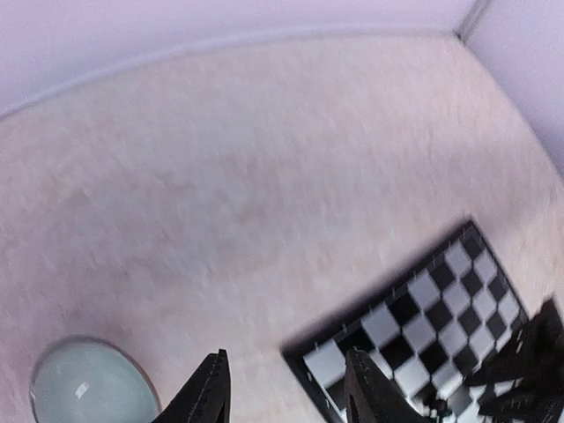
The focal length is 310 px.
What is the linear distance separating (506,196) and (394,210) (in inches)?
8.36

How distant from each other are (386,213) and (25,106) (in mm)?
539

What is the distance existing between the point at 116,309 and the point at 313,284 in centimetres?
19.6

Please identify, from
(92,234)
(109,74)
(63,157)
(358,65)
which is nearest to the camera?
(92,234)

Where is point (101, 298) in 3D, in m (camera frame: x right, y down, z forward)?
(-0.179, 0.085, 0.264)

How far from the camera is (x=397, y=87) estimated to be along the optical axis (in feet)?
1.43

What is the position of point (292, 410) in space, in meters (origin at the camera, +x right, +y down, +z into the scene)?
(0.008, 0.183, 0.248)

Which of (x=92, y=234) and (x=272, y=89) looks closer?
(x=92, y=234)

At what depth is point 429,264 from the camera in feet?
1.01

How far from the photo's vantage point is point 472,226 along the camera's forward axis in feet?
1.10

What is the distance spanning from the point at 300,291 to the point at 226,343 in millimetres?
87

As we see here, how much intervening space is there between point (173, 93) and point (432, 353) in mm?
433

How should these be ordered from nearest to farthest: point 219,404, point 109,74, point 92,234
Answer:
point 219,404 → point 92,234 → point 109,74

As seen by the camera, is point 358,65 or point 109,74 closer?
point 109,74

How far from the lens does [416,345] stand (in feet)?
0.89

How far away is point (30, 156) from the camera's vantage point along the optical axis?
1.023ft

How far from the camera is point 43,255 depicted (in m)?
0.27

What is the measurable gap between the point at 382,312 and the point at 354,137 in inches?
8.49

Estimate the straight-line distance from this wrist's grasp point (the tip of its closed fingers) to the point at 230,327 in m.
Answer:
0.19

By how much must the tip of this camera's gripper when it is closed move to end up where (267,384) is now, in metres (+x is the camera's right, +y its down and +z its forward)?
(-0.016, 0.108, 0.162)

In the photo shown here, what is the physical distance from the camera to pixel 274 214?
0.32 metres

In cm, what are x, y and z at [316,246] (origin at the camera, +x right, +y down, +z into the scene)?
(3.5, 3.5, 31.7)

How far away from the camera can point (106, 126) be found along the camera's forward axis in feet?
1.12

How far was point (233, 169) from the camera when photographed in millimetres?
340

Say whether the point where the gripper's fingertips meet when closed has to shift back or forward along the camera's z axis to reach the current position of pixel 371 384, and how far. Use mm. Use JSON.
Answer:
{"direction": "back", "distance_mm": 24}

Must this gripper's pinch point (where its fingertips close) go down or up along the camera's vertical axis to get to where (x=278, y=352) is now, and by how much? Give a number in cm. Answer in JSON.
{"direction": "down", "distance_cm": 7.9}
